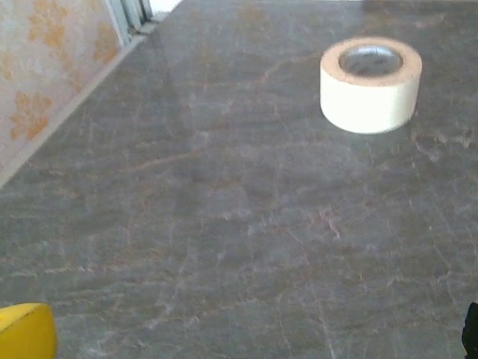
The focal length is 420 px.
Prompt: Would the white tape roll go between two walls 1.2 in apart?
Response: No

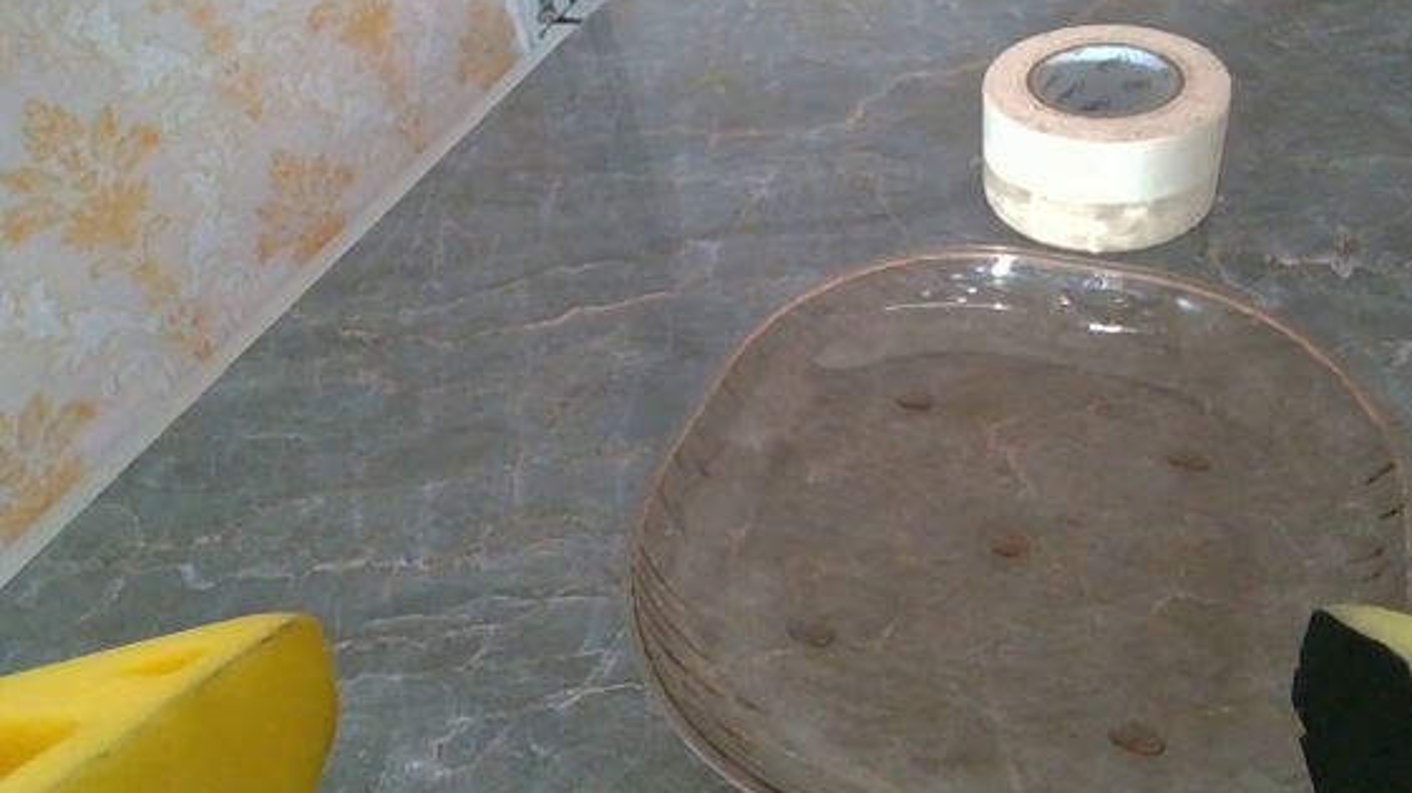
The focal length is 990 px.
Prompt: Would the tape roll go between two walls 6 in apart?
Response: Yes

